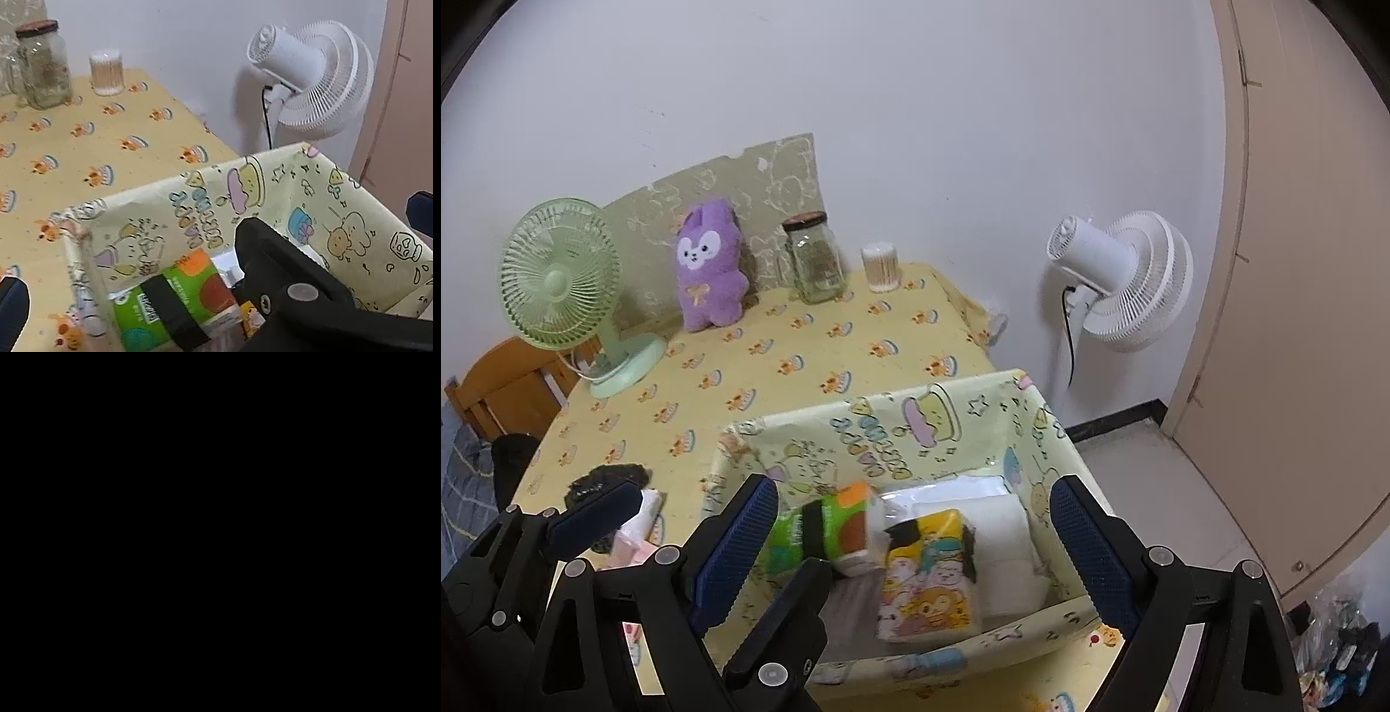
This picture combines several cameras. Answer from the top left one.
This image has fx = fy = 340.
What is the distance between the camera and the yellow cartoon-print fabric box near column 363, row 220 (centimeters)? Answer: ~22.0 centimeters.
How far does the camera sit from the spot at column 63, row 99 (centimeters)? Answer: ~51.6 centimeters.
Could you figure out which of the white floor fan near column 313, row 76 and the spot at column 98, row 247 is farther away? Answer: The white floor fan near column 313, row 76.
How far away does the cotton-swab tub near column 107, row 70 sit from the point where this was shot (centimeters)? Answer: ~52.7 centimeters.
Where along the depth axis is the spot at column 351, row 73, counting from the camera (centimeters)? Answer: ~63.2 centimeters.
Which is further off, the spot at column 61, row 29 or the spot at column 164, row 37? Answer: The spot at column 164, row 37.
